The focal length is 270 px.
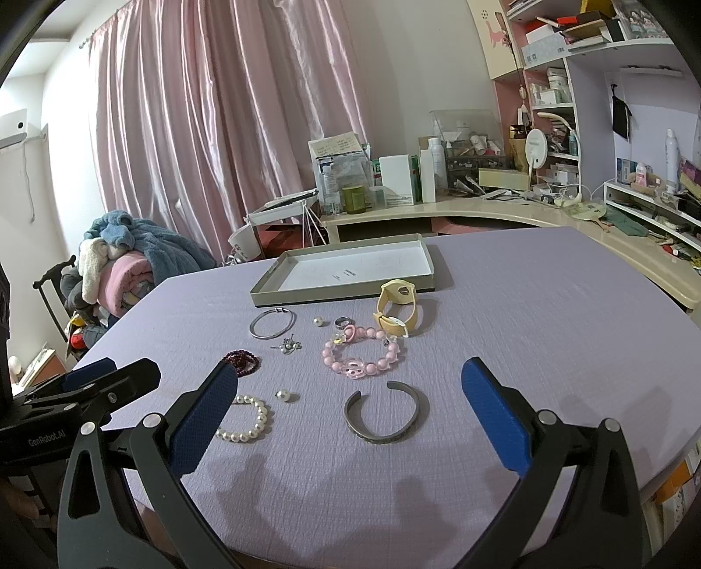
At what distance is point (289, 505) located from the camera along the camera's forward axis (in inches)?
6.00

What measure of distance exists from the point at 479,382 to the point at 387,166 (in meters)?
0.931

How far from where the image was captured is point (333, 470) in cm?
17.9

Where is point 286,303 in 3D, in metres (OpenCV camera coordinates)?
(-0.103, 0.029, 0.429)

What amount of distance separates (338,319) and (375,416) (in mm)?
161

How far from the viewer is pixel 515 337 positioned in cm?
26.7

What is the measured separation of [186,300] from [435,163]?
103.9 centimetres

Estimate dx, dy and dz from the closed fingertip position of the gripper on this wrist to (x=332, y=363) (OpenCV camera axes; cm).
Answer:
(-2.0, 4.9, 15.7)

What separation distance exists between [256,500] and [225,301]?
395 millimetres

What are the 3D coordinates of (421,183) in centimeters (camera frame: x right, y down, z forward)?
(26.2, -37.1, 91.4)

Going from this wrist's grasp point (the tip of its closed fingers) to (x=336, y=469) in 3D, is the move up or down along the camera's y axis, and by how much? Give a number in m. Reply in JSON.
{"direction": "down", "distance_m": 0.111}

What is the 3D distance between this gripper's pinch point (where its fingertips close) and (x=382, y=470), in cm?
11.8

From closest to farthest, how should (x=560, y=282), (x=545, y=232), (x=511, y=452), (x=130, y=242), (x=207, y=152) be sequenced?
(x=511, y=452)
(x=560, y=282)
(x=545, y=232)
(x=130, y=242)
(x=207, y=152)

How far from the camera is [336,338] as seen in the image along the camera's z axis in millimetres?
320

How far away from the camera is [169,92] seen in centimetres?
89.9

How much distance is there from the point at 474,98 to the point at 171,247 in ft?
5.308

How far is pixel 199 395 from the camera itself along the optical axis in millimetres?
77

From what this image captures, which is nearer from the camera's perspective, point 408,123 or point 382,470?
point 382,470

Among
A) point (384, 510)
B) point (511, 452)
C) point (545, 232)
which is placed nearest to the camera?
point (511, 452)

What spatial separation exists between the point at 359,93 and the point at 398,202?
53.7 centimetres

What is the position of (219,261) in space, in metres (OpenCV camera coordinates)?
(-0.700, -0.126, 1.330)

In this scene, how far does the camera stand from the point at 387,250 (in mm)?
552

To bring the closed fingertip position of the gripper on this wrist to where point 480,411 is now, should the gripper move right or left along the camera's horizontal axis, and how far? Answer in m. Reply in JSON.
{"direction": "right", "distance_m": 0.049}

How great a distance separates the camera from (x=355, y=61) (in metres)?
0.875

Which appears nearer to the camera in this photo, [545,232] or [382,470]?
[382,470]

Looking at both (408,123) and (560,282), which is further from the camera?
(408,123)

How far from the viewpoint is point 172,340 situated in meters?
0.391
